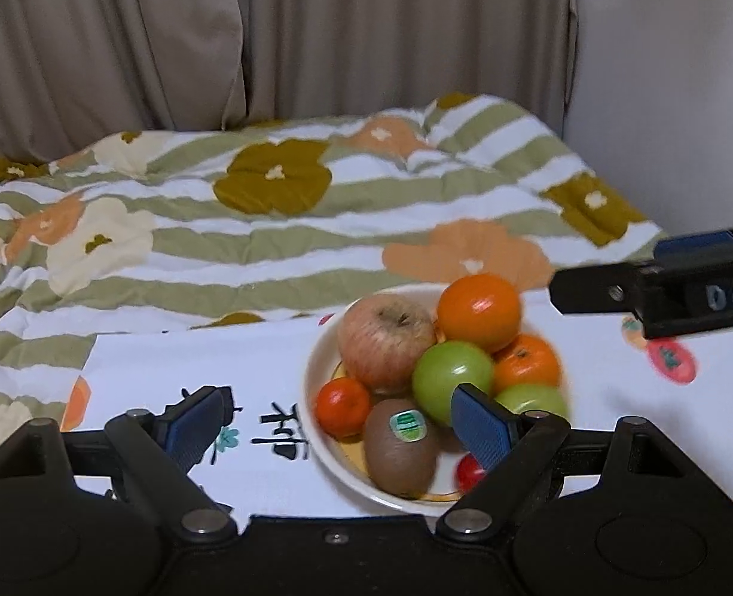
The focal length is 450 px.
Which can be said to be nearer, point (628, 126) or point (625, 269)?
point (625, 269)

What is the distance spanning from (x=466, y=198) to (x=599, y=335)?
507 millimetres

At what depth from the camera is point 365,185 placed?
83.4cm

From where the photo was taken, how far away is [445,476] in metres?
0.272

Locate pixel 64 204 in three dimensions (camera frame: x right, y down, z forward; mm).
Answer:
(-708, -221, 860)

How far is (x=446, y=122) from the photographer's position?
1.101 metres

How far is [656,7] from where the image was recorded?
75.9 cm

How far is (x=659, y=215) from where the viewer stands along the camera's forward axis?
38.32 inches

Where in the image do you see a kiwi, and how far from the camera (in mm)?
(400, 445), 252 mm

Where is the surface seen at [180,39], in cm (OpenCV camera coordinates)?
(-45.7, -65.2, 91.4)

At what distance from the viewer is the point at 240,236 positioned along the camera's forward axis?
2.580 ft

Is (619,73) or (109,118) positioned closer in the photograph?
(619,73)

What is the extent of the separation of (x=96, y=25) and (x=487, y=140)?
109.3cm

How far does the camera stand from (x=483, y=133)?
3.378ft

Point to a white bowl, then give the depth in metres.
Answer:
(321, 355), 0.322 metres

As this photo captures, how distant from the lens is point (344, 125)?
3.871ft

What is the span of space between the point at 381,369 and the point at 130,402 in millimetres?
203

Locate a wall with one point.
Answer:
[704,57]

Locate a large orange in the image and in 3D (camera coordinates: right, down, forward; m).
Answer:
(479, 312), at (0.074, 0.009, 0.284)

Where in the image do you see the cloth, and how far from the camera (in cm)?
(201,361), 35.1 cm

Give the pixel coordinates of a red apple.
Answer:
(385,344)

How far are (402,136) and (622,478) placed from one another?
1.100 metres

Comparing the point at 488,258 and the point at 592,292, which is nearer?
the point at 592,292
